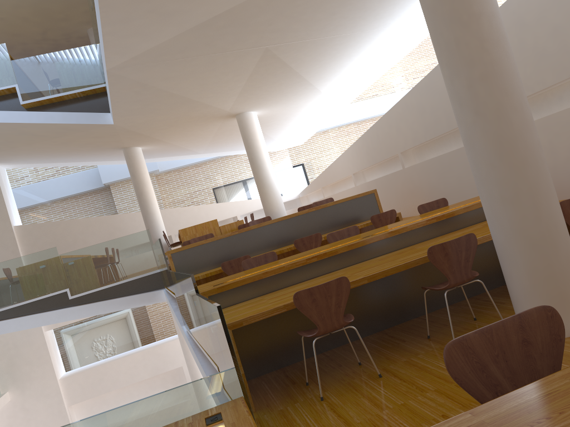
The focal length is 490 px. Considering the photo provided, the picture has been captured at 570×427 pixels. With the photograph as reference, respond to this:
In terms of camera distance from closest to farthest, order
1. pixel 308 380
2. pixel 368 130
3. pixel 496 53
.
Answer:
pixel 496 53
pixel 308 380
pixel 368 130

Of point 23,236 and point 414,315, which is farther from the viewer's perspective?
point 23,236

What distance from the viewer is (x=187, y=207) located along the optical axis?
539 inches

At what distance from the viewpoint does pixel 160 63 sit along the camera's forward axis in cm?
620

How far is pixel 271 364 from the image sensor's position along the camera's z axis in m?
3.99

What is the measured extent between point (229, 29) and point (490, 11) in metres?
3.42

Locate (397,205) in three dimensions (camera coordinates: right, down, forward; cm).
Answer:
(195, -14, 857)

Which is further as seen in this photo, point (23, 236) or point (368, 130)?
point (23, 236)

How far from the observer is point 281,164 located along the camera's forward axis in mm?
14607

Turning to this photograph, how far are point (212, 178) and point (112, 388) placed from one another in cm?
622

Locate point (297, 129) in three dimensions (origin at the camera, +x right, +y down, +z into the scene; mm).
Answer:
(318, -2129, 12544)

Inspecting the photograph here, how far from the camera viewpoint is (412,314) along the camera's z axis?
169 inches

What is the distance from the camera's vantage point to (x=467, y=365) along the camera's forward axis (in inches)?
53.5

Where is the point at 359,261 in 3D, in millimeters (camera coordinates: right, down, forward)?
(648, 417, 4271)

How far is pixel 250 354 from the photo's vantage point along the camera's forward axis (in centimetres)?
396

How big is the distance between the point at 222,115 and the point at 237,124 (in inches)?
39.8

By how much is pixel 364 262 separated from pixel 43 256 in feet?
21.8

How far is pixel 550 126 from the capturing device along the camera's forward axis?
4.89 metres

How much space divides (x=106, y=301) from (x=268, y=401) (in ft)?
20.8

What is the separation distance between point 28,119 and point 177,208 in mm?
5291

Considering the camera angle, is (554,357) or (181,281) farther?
(181,281)

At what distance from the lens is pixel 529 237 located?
2933 mm

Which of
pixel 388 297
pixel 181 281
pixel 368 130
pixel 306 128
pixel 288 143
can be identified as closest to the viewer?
pixel 388 297
